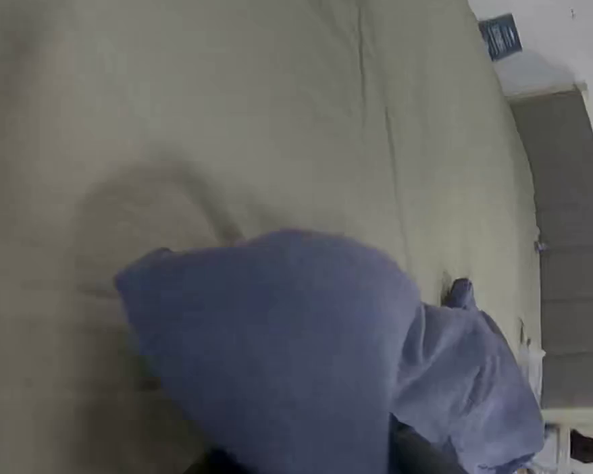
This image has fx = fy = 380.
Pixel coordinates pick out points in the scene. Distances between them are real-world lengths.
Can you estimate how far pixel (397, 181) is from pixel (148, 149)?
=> roughly 0.181 meters
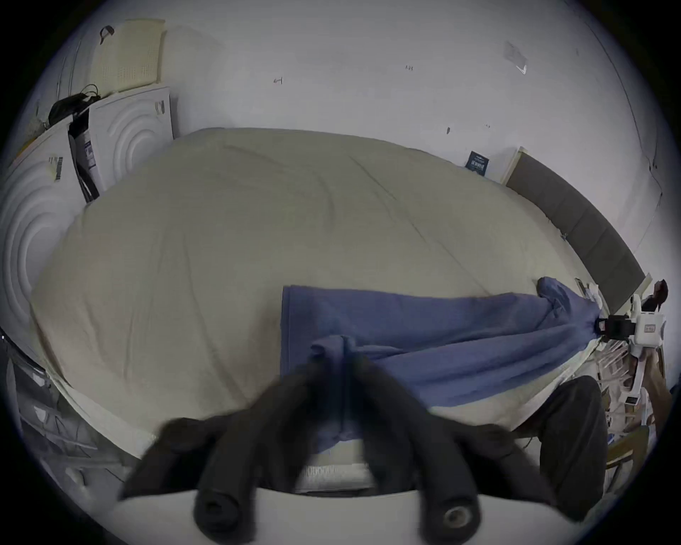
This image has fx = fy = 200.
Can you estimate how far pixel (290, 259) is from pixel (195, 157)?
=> roughly 0.541 meters
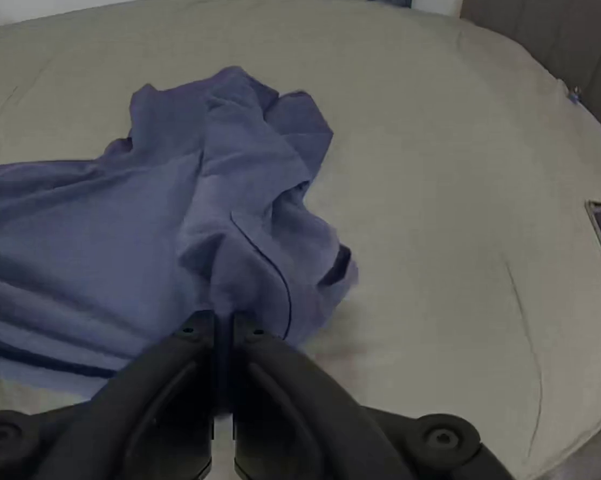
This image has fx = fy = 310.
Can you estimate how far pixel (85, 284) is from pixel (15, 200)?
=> roughly 0.113 meters
